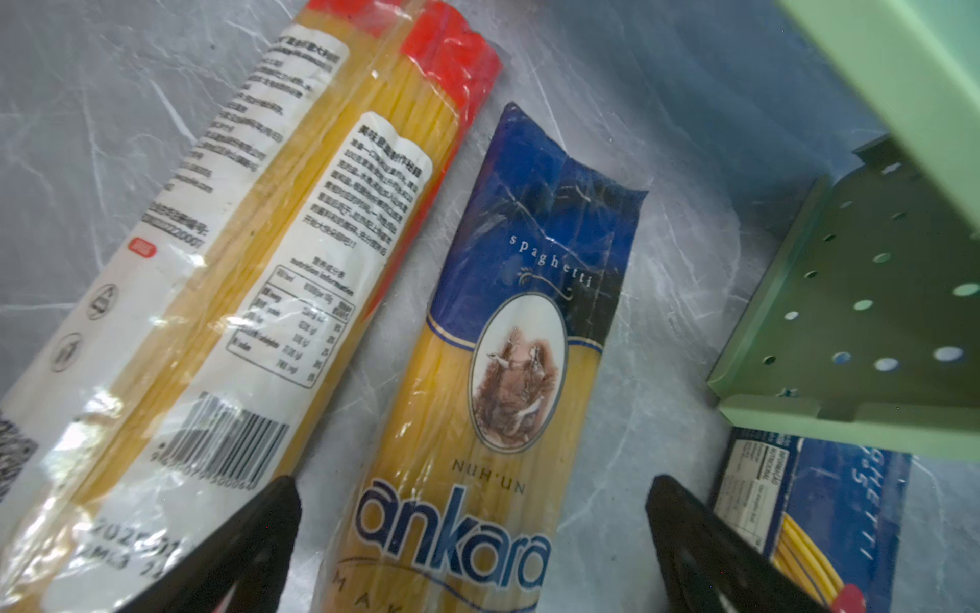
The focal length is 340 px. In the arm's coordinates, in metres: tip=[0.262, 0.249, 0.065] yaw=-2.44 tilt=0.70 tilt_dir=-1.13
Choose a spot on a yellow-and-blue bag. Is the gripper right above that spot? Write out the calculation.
Yellow-and-blue bag: at (504, 372)
Spot straight below the gripper: (460, 470)
Gap right in the image ≈ 0.016 m
Gap up in the image ≈ 0.030 m
Image right, in the arm's axes = (cos(yaw), sin(yaw)) = (cos(-2.44), sin(-2.44)) = (-0.764, -0.645)
Image up, in the arm's axes = (-sin(yaw), cos(yaw)) = (0.645, -0.764)
Move = gap right × image right + gap up × image up = 0.016 × (-0.764, -0.645) + 0.030 × (0.645, -0.764) = (0.007, -0.033) m
Goal = tip + move = (0.262, 0.249) + (0.007, -0.033) = (0.269, 0.216) m
Length of the move = √(0.007² + (-0.033)²) = 0.034 m
Lined up (within 0.02 m)? 0.034 ≥ 0.02, so no
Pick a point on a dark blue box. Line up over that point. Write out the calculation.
Dark blue box: at (812, 510)
Spot straight below the gripper: (460, 470)
Gap right in the image ≈ 0.146 m
Gap up in the image ≈ -0.023 m
Image right, in the arm's axes = (cos(yaw), sin(yaw)) = (cos(-2.44), sin(-2.44)) = (-0.764, -0.645)
Image up, in the arm's axes = (-sin(yaw), cos(yaw)) = (0.645, -0.764)
Move = gap right × image right + gap up × image up = 0.146 × (-0.764, -0.645) + (-0.023) × (0.645, -0.764) = (-0.126, -0.077) m
Goal = tip + move = (0.262, 0.249) + (-0.126, -0.077) = (0.136, 0.172) m
Length of the move = √((-0.126)² + (-0.077)²) = 0.148 m
Lined up to begin with (within 0.02 m)? 0.148 ≥ 0.02, so no
